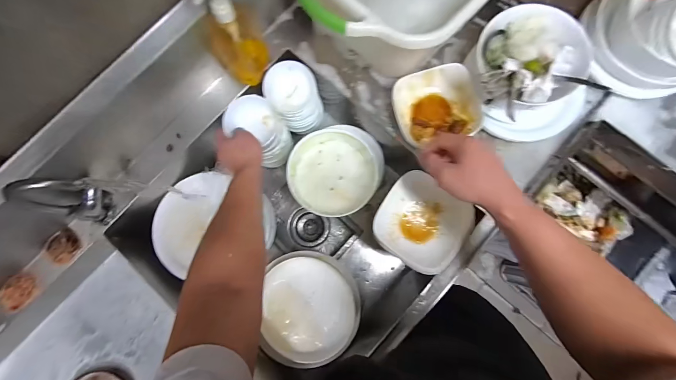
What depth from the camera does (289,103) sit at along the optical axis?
67.0 cm

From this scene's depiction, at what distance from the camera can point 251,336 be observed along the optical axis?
13.17 inches

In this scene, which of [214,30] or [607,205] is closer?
[214,30]

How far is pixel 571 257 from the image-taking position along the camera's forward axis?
33.0 cm

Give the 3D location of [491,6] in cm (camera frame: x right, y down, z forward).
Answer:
(34.4, -41.1, 65.8)

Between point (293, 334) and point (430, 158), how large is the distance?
510mm

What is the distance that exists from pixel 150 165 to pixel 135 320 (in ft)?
1.134

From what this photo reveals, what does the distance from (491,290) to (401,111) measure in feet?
3.885

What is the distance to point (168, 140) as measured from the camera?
604 mm

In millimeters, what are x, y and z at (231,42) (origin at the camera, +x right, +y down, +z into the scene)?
(-194, -267, 535)

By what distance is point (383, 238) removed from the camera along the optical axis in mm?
536

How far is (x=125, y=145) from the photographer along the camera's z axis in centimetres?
56.9

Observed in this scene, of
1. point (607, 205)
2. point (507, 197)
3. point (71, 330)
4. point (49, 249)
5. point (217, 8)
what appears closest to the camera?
point (507, 197)

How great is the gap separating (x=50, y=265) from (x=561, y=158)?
103.7 cm

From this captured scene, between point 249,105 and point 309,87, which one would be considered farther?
point 309,87

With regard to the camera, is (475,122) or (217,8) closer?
(217,8)

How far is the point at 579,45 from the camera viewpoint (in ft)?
1.699

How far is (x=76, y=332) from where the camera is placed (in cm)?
65.2

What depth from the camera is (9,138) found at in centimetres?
44.8

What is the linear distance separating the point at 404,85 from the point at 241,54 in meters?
0.322

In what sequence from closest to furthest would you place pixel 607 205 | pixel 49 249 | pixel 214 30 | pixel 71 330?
pixel 214 30, pixel 49 249, pixel 71 330, pixel 607 205

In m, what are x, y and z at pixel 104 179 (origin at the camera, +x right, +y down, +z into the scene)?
(-0.462, -0.021, 0.584)

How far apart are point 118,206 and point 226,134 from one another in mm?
278
